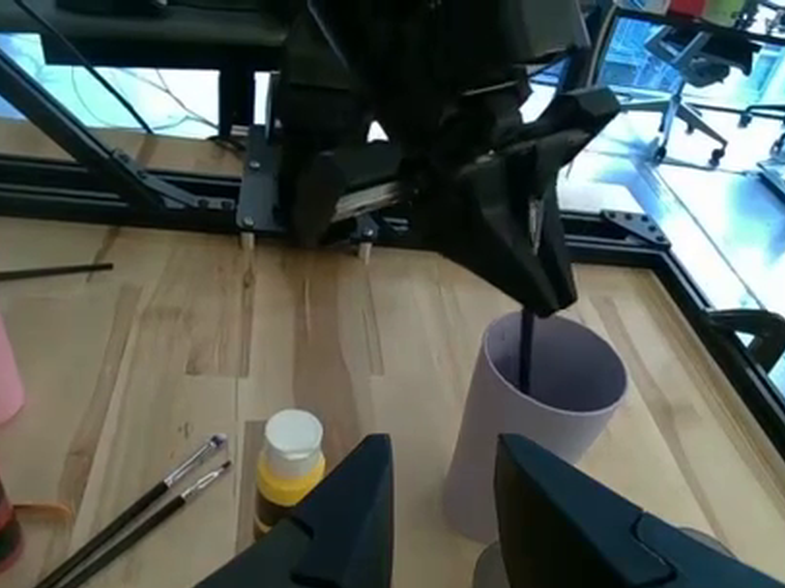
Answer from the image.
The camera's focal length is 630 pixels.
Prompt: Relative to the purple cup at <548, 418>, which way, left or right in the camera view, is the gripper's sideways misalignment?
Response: left

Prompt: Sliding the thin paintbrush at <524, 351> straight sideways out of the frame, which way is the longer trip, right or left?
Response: left

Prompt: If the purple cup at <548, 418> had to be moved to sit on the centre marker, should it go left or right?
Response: left

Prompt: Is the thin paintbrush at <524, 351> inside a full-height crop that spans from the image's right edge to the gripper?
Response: yes

